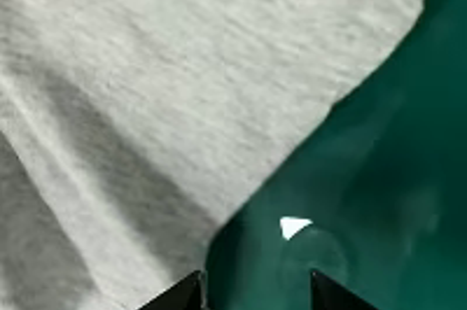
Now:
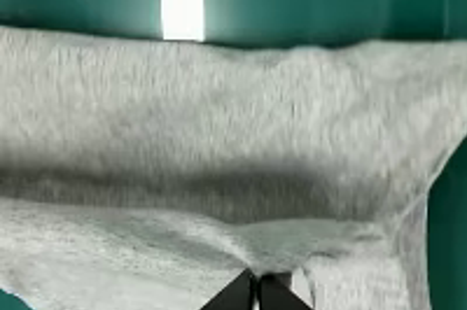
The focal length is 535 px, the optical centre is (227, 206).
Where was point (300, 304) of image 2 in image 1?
on the gripper
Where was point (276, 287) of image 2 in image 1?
on the gripper
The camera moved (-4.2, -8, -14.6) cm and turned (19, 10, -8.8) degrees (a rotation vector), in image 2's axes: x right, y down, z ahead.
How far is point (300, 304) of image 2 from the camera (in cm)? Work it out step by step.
In image 1: it moves with the camera, so can't triangulate
Depth ≈ 13.8 cm
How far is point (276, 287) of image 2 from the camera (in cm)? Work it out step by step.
In image 1: it moves with the camera, so can't triangulate
Depth ≈ 14.9 cm
